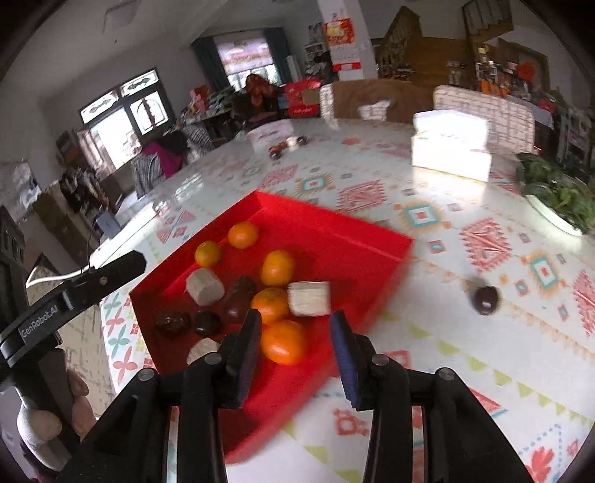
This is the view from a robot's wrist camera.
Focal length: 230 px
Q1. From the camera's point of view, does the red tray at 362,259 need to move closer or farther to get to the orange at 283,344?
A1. closer

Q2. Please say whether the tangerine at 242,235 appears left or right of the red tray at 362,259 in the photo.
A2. left

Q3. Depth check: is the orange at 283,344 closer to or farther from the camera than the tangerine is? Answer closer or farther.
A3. closer

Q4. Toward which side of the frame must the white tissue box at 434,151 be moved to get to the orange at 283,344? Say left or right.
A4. left

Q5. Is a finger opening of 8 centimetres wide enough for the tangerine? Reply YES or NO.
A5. YES.

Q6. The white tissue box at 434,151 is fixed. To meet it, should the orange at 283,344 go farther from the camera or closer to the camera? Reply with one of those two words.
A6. farther

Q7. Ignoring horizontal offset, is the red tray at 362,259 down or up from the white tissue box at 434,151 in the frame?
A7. down

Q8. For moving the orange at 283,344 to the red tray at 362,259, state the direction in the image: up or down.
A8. up

